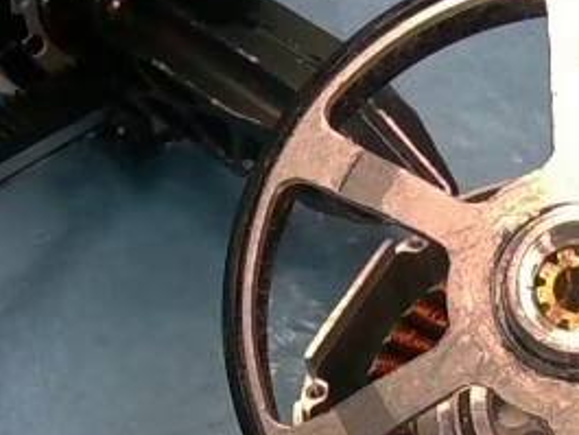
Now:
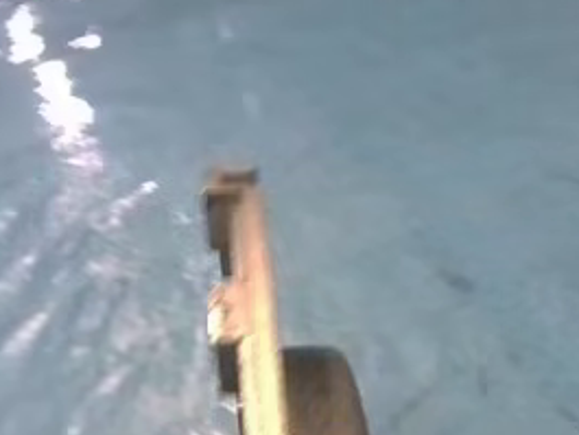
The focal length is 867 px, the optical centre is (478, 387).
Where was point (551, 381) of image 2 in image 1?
out of view
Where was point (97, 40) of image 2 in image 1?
out of view
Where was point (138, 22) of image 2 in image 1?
out of view
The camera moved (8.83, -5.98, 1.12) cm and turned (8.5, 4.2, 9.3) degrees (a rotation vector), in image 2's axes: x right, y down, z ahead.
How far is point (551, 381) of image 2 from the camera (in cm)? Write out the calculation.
Same point in image 1: out of view, so can't triangulate
Depth ≈ 22.0 cm
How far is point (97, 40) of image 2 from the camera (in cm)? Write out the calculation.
Same point in image 1: out of view, so can't triangulate
Depth ≈ 38.4 cm
